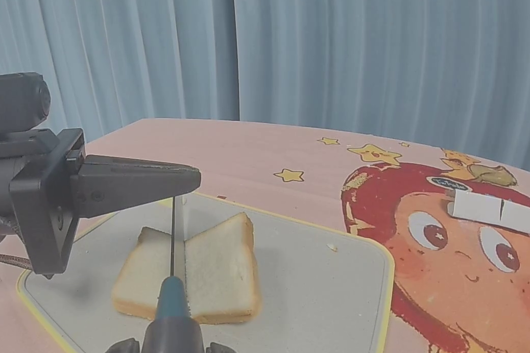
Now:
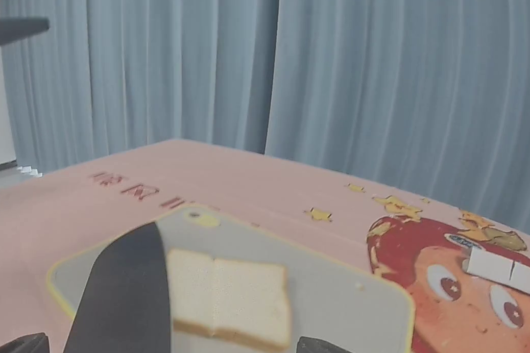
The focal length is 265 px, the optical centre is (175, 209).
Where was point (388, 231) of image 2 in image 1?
[365, 182]
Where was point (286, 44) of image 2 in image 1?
[244, 2]
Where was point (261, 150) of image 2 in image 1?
[235, 114]
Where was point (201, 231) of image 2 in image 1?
[166, 212]
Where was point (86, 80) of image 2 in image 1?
[50, 72]
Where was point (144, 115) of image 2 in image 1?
[115, 97]
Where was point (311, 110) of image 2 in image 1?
[280, 66]
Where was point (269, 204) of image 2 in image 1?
[238, 172]
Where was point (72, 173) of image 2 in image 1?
hidden
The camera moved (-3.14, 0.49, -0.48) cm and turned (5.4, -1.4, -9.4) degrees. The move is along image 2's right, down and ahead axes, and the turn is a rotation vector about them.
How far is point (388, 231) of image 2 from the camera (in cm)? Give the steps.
Same point in image 1: (365, 182)
Lens distortion: too large to triangulate
Estimated depth ≈ 27.5 cm
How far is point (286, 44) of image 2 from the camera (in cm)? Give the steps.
Same point in image 1: (244, 2)
Lens distortion: too large to triangulate
Estimated depth ≈ 82.0 cm
